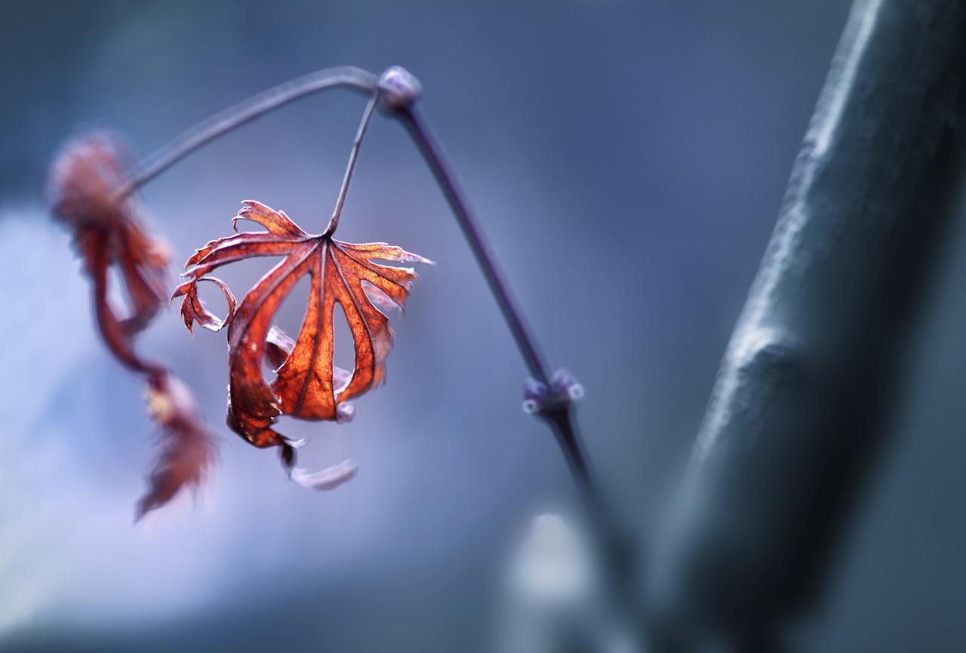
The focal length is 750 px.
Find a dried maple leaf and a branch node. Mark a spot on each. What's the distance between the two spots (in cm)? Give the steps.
Dried maple leaf: pixel (143, 286), depth: about 12.8 cm
Branch node: pixel (552, 393), depth: about 12.5 cm
Gap in the image plane: about 7.1 cm
Depth gap = 12.8 - 12.5 = 0.3 cm
Straight-line distance = sqrt(gap in the image plane^2 + depth gap^2) = sqrt(7.1^2 + 0.3^2) = 7.1 cm
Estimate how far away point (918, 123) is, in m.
0.101
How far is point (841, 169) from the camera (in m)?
0.105
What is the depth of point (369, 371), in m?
0.107
